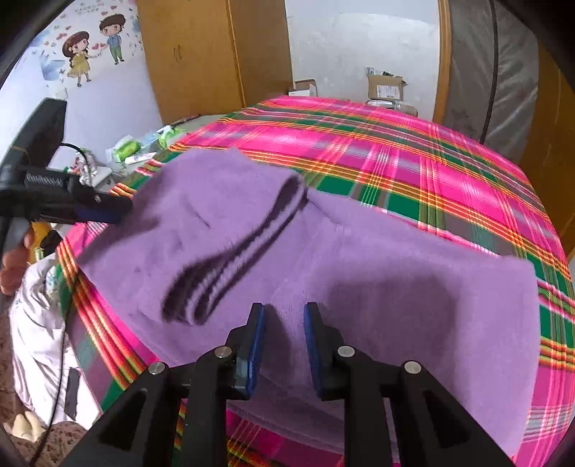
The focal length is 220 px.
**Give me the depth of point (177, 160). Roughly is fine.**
approx. 0.25m

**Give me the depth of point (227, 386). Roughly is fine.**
approx. 0.06m

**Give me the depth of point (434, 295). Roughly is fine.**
approx. 0.12m

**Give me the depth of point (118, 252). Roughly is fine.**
approx. 0.17m

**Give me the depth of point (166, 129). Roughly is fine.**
approx. 0.72m

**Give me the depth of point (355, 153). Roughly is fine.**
approx. 0.29m

